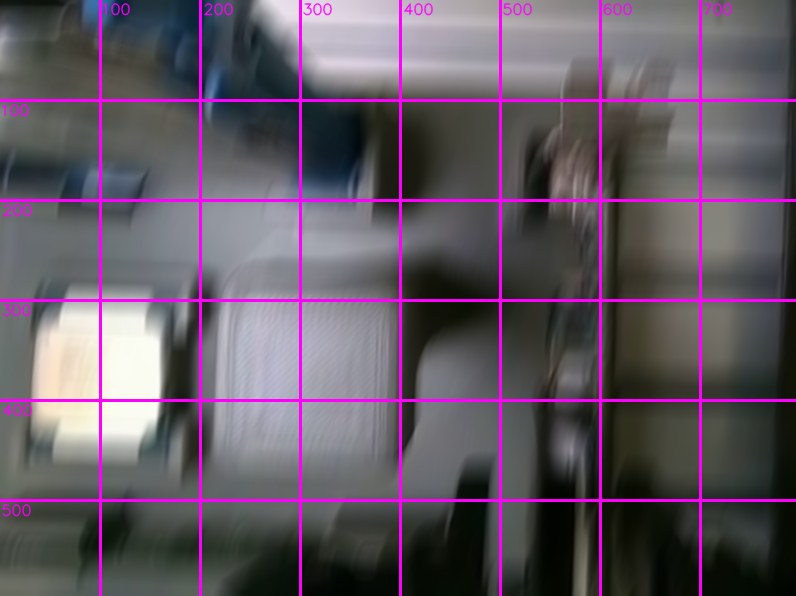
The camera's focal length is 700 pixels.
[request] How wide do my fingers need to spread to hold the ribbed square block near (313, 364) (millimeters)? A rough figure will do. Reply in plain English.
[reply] The width of the ribbed square block near (313, 364) is 29 millimetres.
